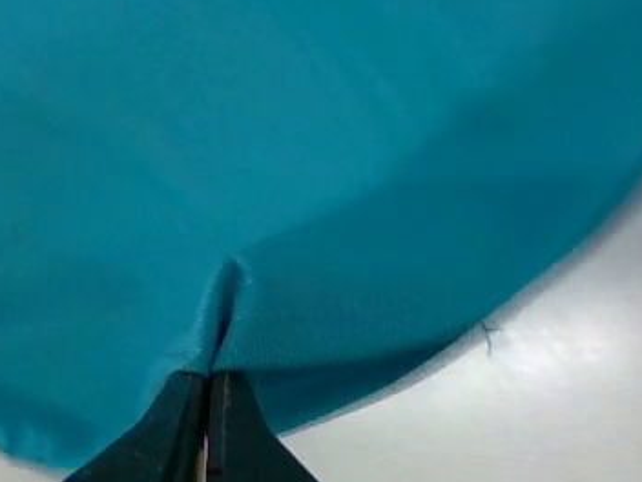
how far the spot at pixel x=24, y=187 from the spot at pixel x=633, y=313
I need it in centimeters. It's about 34.0cm.
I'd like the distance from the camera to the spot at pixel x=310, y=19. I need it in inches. 11.8in or so.
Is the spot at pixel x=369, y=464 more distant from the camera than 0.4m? no
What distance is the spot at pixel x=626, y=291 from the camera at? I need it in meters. Approximately 0.259m.
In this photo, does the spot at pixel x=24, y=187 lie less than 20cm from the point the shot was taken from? no
